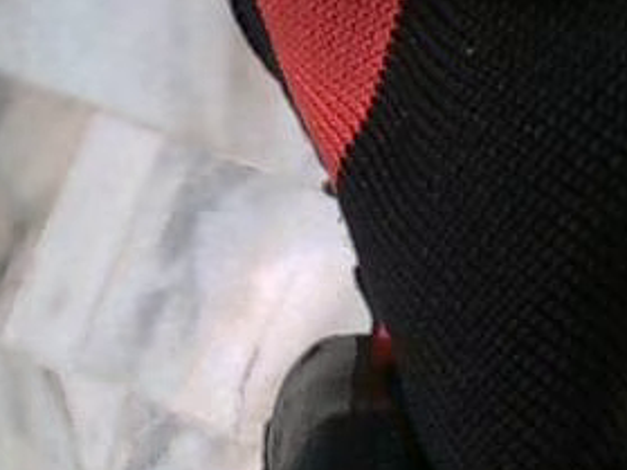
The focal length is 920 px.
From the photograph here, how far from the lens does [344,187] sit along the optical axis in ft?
0.222

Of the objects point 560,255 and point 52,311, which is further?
point 52,311

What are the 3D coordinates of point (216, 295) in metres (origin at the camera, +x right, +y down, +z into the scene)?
(-0.100, 0.065, 0.969)

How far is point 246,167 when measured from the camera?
961 mm

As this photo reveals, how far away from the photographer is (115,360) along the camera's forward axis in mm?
1036

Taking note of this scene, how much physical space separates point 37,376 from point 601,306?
111.1 centimetres

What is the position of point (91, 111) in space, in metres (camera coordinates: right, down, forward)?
(-0.250, -0.138, 1.079)

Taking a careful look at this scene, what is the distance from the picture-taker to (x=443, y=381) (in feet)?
0.197

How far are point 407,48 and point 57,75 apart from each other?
110.5cm

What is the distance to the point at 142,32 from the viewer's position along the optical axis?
104.6 centimetres

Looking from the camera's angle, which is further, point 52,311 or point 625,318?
point 52,311

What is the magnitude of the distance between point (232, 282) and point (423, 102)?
0.905 m

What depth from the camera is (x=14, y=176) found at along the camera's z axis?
1.139 m

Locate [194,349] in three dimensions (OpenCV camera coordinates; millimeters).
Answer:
(-125, 123, 980)

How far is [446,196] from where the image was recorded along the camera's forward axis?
0.196 ft

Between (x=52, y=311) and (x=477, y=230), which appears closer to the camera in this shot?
(x=477, y=230)

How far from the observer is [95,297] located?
3.470ft

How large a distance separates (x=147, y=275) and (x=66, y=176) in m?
0.169

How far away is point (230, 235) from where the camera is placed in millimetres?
966

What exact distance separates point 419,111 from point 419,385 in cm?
1.9
